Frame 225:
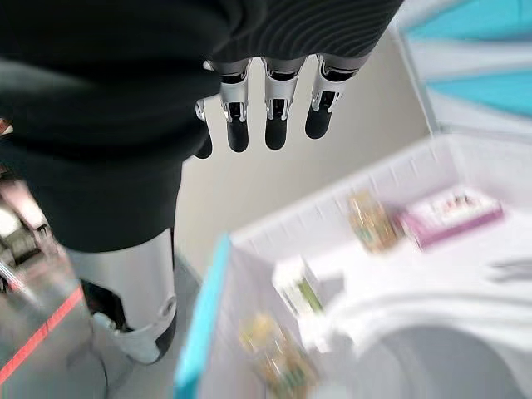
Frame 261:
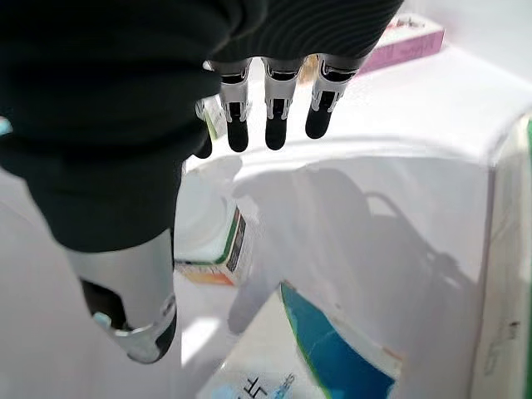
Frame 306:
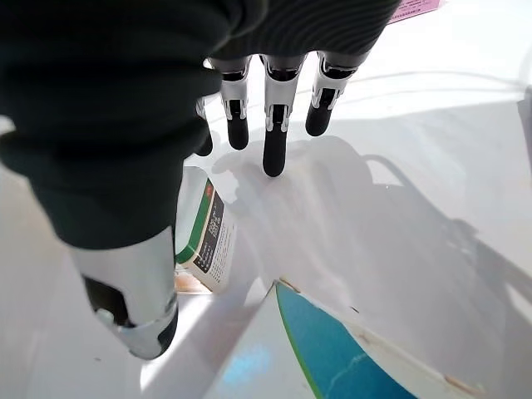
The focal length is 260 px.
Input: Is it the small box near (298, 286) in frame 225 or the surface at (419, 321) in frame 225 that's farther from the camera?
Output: My answer is the small box near (298, 286) in frame 225.
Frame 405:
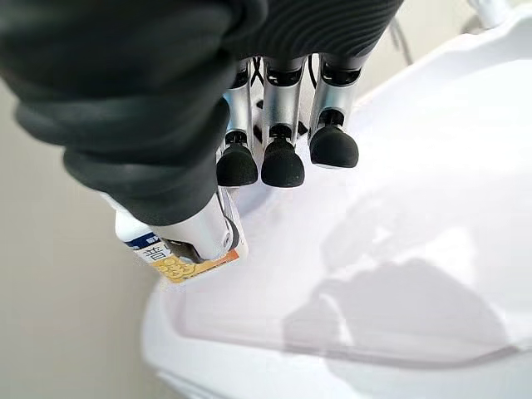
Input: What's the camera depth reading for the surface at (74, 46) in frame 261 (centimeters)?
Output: Close to 3.9 cm.
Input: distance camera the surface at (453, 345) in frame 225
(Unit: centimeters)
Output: The camera is 22.7 cm from the surface at (453, 345) in frame 225.
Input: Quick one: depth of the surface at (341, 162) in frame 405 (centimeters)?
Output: Around 10.4 cm.
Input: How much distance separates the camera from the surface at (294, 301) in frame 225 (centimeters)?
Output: I'd estimate 33.4 cm.
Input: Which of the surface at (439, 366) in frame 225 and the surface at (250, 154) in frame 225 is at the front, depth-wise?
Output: It's the surface at (439, 366) in frame 225.
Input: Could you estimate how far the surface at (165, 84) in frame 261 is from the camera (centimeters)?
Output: 4.7 cm from the camera.
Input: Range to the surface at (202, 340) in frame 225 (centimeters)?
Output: About 22.4 cm from the camera.
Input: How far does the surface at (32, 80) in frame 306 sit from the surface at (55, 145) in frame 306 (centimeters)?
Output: Just about 1.1 cm.
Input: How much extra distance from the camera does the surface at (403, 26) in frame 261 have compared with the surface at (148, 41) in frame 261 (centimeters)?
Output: That's about 24.1 cm.
